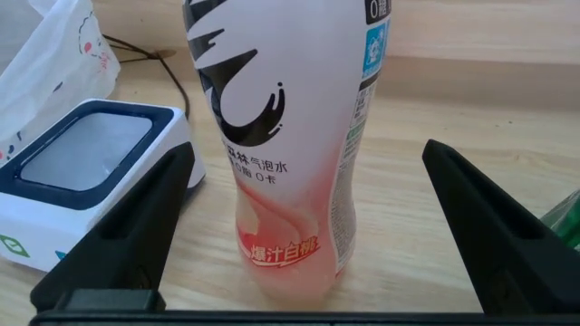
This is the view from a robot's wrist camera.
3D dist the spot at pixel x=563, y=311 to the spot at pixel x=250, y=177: 90mm
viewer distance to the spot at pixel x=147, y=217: 81mm
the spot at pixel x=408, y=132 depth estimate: 307mm
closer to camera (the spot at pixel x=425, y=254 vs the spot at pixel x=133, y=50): the spot at pixel x=425, y=254
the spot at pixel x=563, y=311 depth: 61mm
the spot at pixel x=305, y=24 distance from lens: 71mm
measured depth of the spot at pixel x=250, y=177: 111mm
